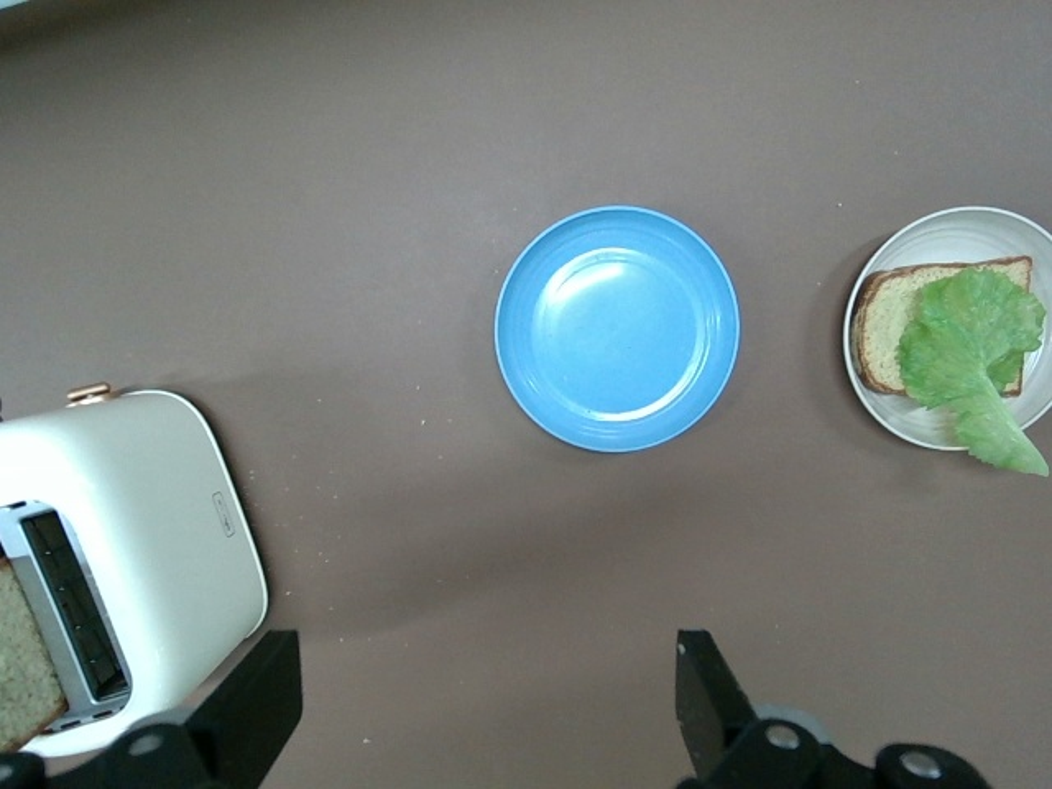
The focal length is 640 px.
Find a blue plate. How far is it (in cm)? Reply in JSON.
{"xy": [617, 329], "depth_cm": 53.1}
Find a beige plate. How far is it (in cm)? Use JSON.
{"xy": [914, 424], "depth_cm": 53.7}
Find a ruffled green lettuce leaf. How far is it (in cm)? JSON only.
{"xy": [968, 344], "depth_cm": 48.6}
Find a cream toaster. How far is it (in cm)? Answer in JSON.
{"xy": [166, 526], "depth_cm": 44.0}
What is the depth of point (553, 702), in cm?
57.8
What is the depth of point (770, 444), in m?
0.55
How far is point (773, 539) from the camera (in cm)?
56.0
